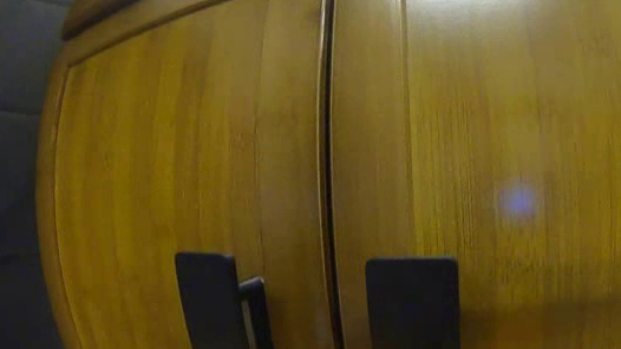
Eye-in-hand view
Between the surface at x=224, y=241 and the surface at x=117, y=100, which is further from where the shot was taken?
the surface at x=117, y=100
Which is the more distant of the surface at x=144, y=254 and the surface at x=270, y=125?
the surface at x=144, y=254
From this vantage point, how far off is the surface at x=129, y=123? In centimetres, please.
22.0 centimeters
